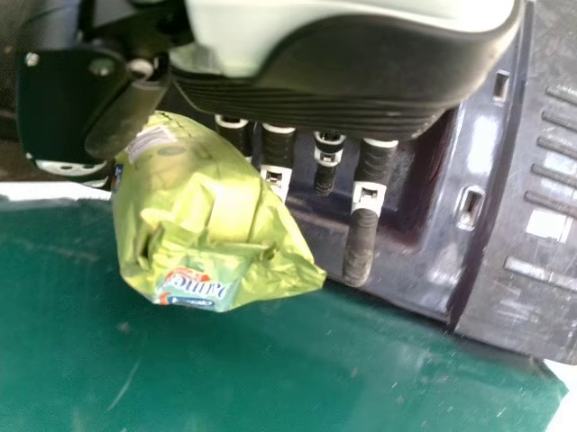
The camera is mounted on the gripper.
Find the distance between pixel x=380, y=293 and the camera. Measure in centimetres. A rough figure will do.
It's 22 cm away.
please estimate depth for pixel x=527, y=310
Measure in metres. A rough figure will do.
That's 0.16 m.
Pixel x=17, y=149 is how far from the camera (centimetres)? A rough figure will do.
It's roughly 19 cm from the lens.
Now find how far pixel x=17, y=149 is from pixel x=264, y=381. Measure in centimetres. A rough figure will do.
I get 24 cm.
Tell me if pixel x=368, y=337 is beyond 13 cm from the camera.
yes
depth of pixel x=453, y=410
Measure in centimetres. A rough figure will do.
Roughly 11 cm.
